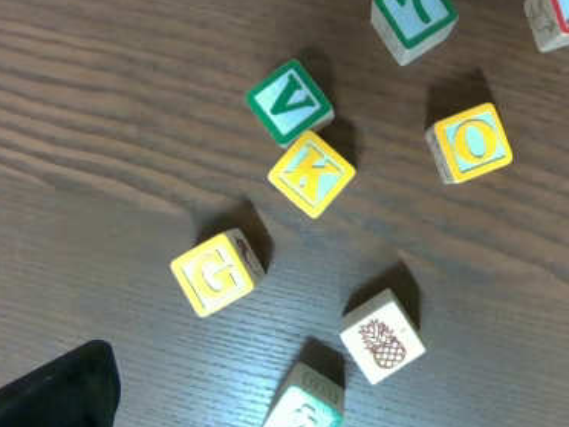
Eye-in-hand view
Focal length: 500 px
1. If the camera swivels sideways, in which direction, left or right, does the pineapple-faced cube near (381, 337) get centred before it is lost?
right
2. To find the pineapple-faced cube near (381, 337) in a copy of this photo flipped top-to-bottom, should you look on the left or right?
right
